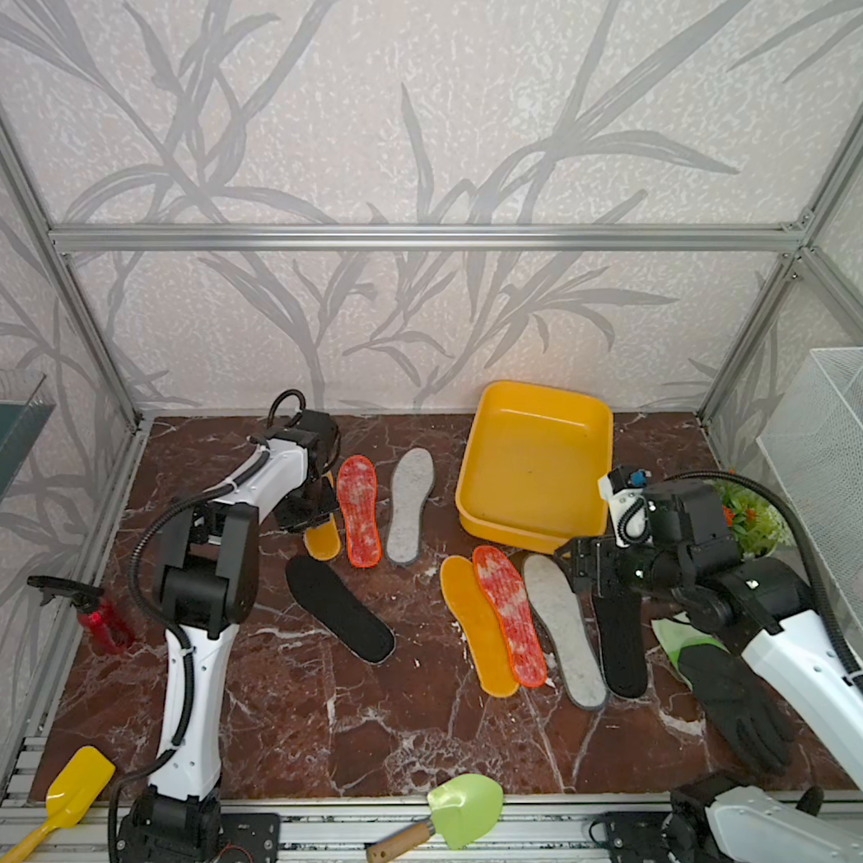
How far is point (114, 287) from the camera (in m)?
1.039
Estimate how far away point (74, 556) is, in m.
1.069
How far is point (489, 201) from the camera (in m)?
0.939
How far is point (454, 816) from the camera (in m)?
0.775
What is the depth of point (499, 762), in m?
0.818
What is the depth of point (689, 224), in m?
0.964
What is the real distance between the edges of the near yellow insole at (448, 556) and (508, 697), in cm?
23.9
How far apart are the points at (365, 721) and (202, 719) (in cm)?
28.1
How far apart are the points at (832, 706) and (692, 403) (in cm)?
89.4
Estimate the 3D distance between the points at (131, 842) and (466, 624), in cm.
52.4
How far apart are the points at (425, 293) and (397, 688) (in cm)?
65.5
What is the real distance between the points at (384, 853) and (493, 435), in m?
0.727
